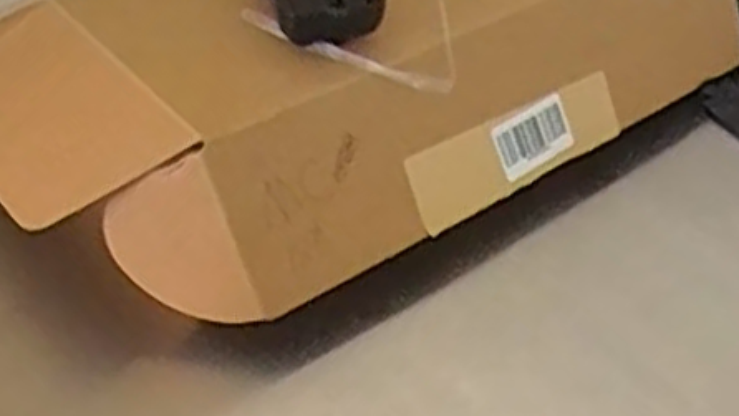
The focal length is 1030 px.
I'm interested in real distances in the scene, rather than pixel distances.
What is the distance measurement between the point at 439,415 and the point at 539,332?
0.07m

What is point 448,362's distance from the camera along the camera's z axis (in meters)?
0.47

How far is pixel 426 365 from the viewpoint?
0.47 meters

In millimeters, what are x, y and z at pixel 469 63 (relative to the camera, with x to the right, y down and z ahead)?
(49, -70, 501)

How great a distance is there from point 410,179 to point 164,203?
0.12 meters

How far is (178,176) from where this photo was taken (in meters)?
0.43

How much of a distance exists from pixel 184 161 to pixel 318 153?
61 mm

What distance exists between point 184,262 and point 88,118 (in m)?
0.08

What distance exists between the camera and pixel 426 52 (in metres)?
0.49

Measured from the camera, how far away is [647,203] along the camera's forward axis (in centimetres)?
56.0

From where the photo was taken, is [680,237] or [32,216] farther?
[680,237]

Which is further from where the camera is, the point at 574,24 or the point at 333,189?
the point at 574,24

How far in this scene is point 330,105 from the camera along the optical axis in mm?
466

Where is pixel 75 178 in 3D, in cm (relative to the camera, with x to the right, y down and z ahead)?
(-12.8, -1.3, 45.1)

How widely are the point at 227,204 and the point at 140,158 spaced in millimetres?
42

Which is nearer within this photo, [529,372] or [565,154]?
[529,372]

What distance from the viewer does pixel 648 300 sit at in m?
0.50

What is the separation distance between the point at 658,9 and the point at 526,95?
98 millimetres

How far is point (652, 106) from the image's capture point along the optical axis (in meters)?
0.57

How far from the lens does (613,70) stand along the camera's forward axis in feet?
1.81

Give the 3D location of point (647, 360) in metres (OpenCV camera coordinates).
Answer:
(0.127, 0.070, 0.470)
